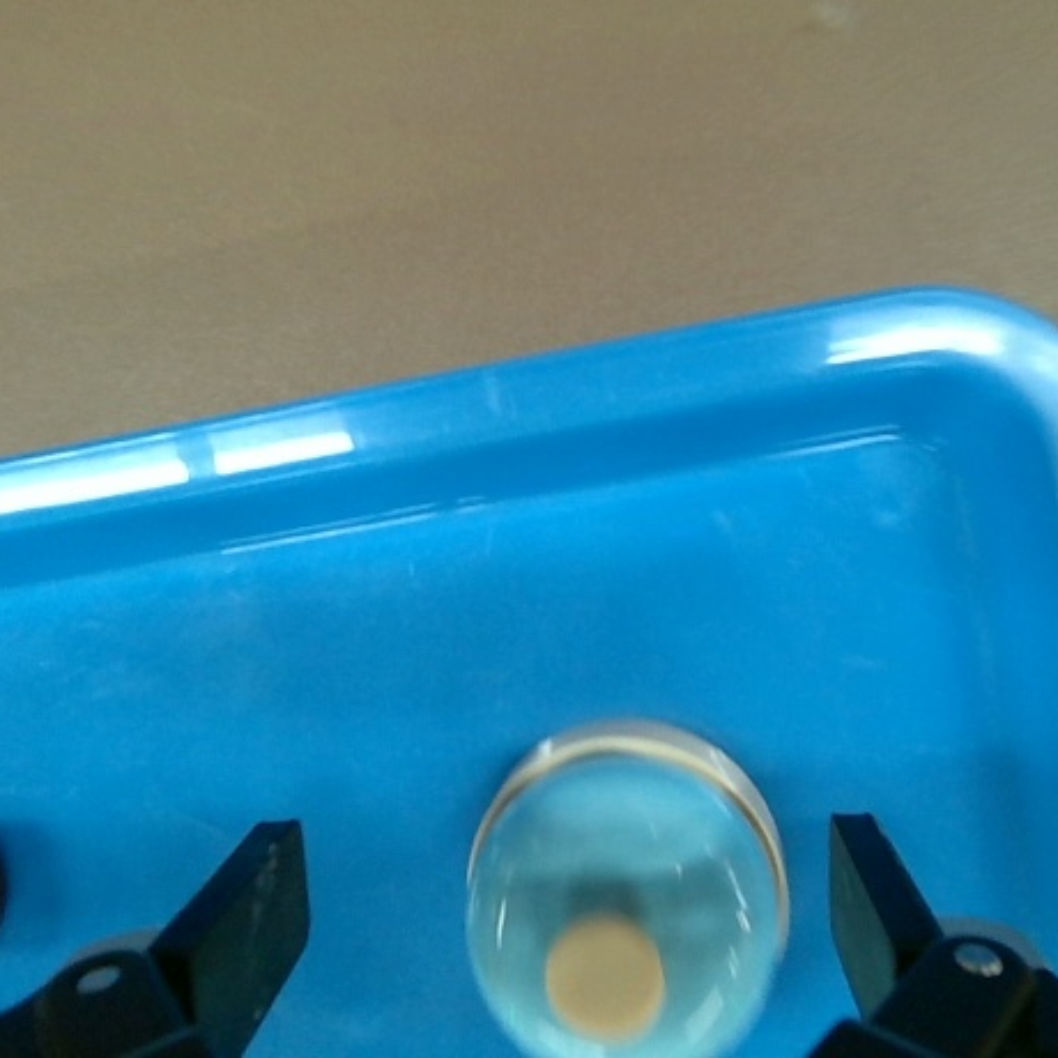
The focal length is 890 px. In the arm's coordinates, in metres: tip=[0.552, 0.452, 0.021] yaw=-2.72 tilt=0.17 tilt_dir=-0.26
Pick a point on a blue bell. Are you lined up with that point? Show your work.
Blue bell: at (626, 888)
Going straight down, the gripper lands at: (567, 833)
Gap right in the image: about 0.012 m
Gap up in the image: about -0.005 m
Image right, in the arm's axes = (cos(yaw), sin(yaw)) = (cos(-2.72), sin(-2.72)) = (-0.912, -0.409)
Image up, in the arm's axes = (-sin(yaw), cos(yaw)) = (0.409, -0.912)
Move = gap right * image right + gap up * image up = 0.012 * (-0.912, -0.409) + (-0.005) * (0.409, -0.912) = (-0.013, 0.000) m
Target = tip + move = (0.552, 0.452) + (-0.013, 0.000) = (0.539, 0.452) m
Distance to move = sqrt((-0.013)^2 + 0.000^2) = 0.013 m
Lined up (within 0.02 m)? 0.013 < 0.02, so yes
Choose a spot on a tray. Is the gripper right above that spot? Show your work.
Tray: at (576, 415)
Going straight down, the gripper lands at: (567, 833)
Gap right in the image: about 0.004 m
Gap up in the image: about 0.076 m
Image right, in the arm's axes = (cos(yaw), sin(yaw)) = (cos(-2.72), sin(-2.72)) = (-0.912, -0.409)
Image up, in the arm's axes = (-sin(yaw), cos(yaw)) = (0.409, -0.912)
Move = gap right * image right + gap up * image up = 0.004 * (-0.912, -0.409) + 0.076 * (0.409, -0.912) = (0.027, -0.071) m
Target = tip + move = (0.552, 0.452) + (0.027, -0.071) = (0.579, 0.381) m
Distance to move = sqrt(0.027^2 + (-0.071)^2) = 0.076 m
Lined up (within 0.02 m)? 0.076 >= 0.02, so no
